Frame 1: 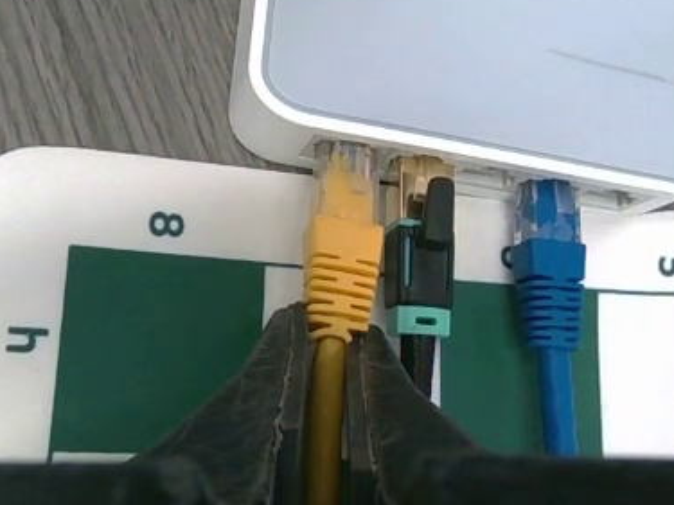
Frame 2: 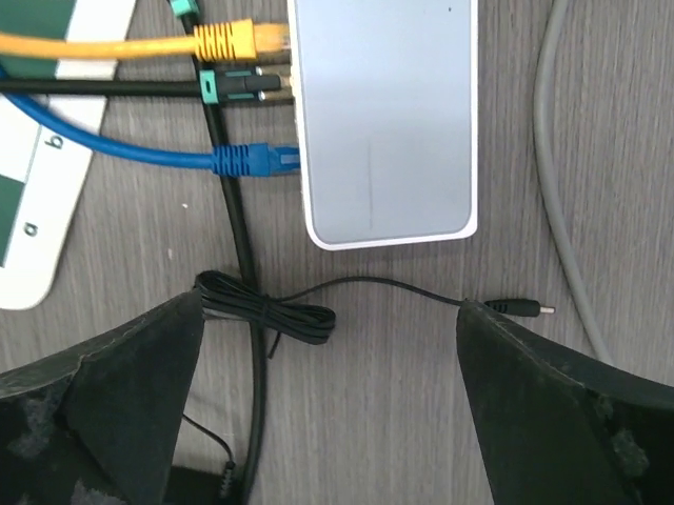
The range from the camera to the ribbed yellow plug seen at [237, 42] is 16.8 centimetres.
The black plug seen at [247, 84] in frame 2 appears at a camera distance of 17.2 centimetres.
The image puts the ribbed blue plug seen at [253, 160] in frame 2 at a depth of 17.7 centimetres.
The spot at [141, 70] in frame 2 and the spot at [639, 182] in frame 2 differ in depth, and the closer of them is the spot at [141, 70] in frame 2.
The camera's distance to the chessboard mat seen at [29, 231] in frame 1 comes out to 14.4 centimetres.
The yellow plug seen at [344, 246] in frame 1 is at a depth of 13.1 centimetres.
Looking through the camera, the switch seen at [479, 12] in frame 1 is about 15.4 centimetres away.
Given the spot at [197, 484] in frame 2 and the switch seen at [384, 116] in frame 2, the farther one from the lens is the spot at [197, 484] in frame 2.
